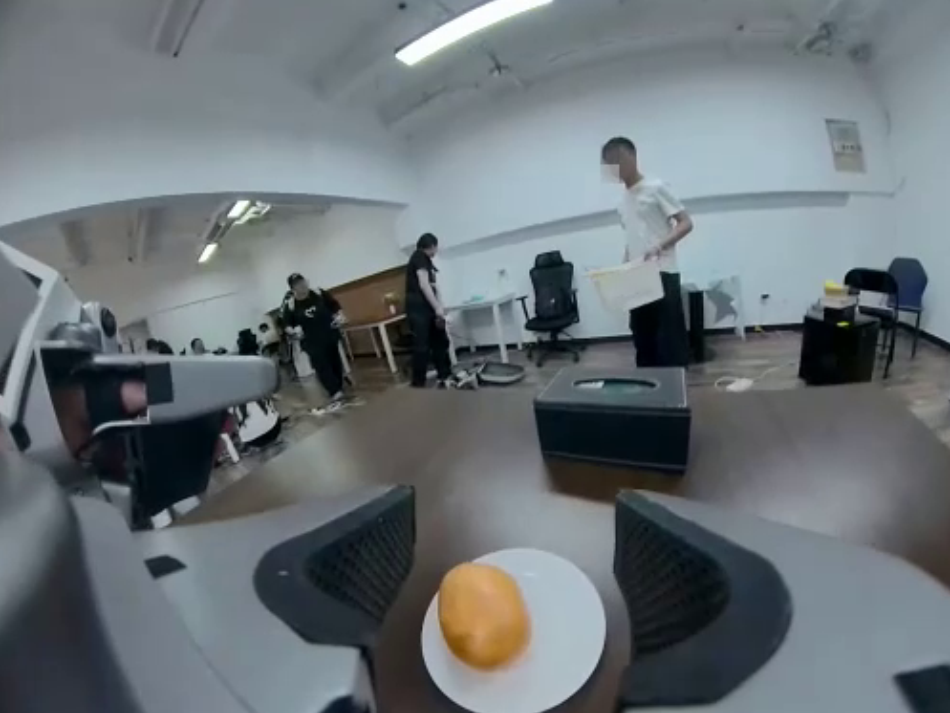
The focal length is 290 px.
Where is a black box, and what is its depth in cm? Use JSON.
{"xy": [612, 417], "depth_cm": 36.3}
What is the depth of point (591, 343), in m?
3.655
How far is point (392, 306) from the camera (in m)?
4.809
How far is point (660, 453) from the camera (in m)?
0.346
